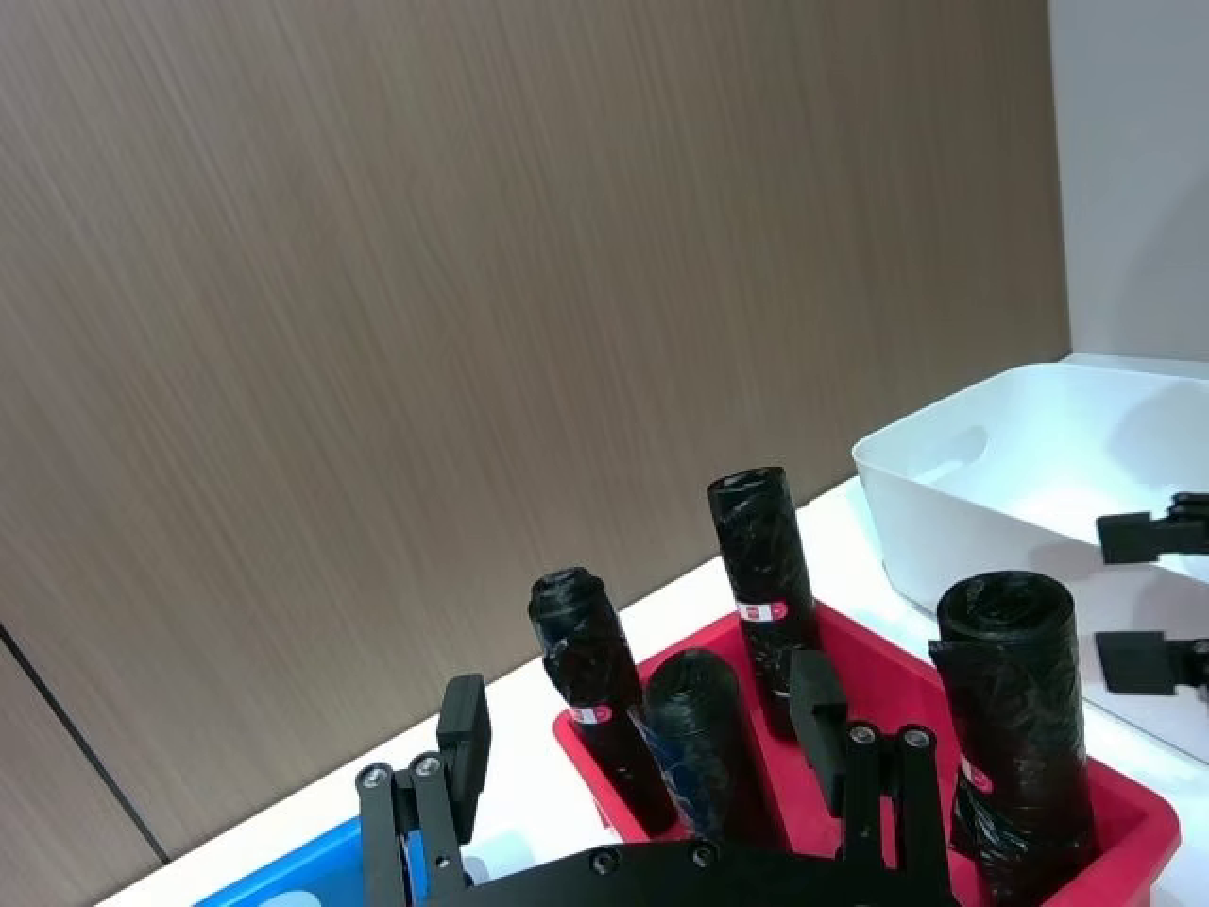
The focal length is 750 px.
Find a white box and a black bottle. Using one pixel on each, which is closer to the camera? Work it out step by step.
White box: at (996, 477), depth ≈ 58.5 cm
Black bottle: at (749, 501), depth ≈ 40.7 cm
Compare the depths: 40.7 < 58.5
Closer to the camera: black bottle
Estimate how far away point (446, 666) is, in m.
0.585
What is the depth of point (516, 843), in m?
0.444
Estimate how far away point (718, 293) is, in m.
0.637
